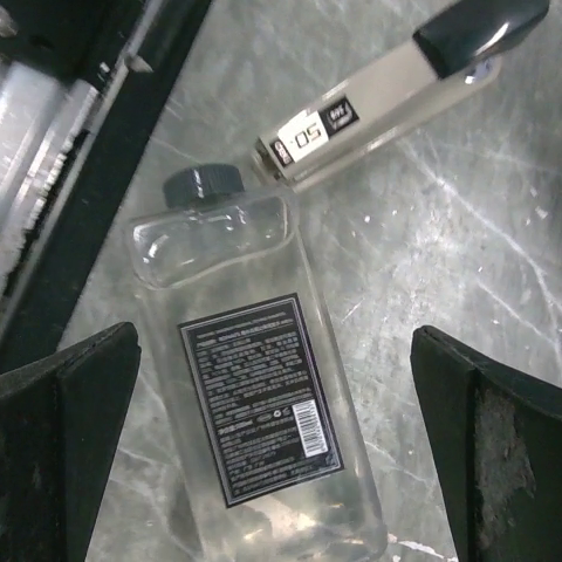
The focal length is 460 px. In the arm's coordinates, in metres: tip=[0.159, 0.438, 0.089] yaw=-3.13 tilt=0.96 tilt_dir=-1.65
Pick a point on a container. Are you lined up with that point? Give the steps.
Container: pixel (253, 385)
Spot straight below the gripper: (271, 325)
Gap right in the image ≈ -0.007 m
Gap up in the image ≈ -0.024 m
Image right, in the arm's axes = (cos(yaw), sin(yaw)) = (cos(-3.13), sin(-3.13)) = (-1.000, -0.012)
Image up, in the arm's axes = (-sin(yaw), cos(yaw)) = (0.012, -1.000)
Move = gap right × image right + gap up × image up = -0.007 × (-1.000, -0.012) + (-0.024) × (0.012, -1.000) = (0.007, 0.024) m
Target = tip + move = (0.159, 0.438) + (0.007, 0.024) = (0.166, 0.462) m
Length of the move = √(0.007² + 0.024²) = 0.025 m
Lined up (within 0.02 m)? 0.025 ≥ 0.02, so no
